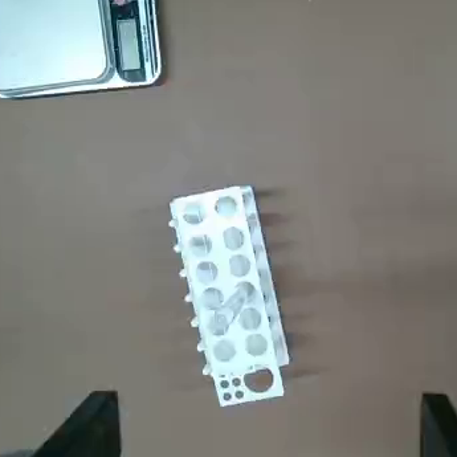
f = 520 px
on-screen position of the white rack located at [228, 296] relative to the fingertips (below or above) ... above
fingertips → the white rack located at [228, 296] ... 0.38 m
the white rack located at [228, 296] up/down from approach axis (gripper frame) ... 0.06 m down
